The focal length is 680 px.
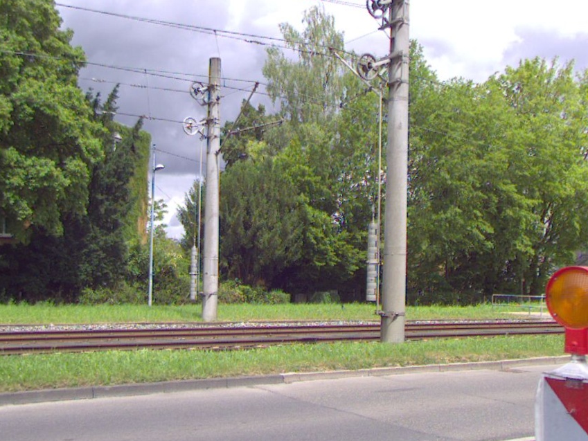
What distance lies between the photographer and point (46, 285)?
1241 inches

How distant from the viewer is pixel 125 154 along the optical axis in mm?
33794

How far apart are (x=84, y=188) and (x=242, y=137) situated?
18496mm

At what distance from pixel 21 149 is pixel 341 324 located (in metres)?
14.1

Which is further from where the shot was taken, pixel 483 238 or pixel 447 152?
pixel 483 238

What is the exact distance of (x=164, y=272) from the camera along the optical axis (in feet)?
113

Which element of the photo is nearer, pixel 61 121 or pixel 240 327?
pixel 240 327

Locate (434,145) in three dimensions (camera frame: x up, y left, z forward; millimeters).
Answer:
(4021, -7853, 40402)

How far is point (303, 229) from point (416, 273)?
12.6 metres

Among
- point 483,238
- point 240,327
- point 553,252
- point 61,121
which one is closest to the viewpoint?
point 240,327

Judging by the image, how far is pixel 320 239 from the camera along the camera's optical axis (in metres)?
39.6

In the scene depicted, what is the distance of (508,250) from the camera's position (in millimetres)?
47802

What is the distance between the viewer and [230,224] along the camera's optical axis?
38109 mm

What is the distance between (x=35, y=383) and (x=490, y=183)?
144ft

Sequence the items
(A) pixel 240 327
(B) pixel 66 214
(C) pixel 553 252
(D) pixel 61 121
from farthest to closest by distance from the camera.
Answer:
1. (C) pixel 553 252
2. (B) pixel 66 214
3. (D) pixel 61 121
4. (A) pixel 240 327

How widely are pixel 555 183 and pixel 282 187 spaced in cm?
1917

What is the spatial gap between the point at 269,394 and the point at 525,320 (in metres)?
20.1

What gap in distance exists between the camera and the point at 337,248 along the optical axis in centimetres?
4023

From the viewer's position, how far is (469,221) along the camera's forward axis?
145ft

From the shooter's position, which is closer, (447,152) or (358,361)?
(358,361)

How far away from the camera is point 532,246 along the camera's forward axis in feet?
162

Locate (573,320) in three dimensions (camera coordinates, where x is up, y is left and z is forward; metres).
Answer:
(-3.92, -11.07, 28.48)

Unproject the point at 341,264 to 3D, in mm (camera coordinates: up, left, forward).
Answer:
(-2676, -2856, 43193)
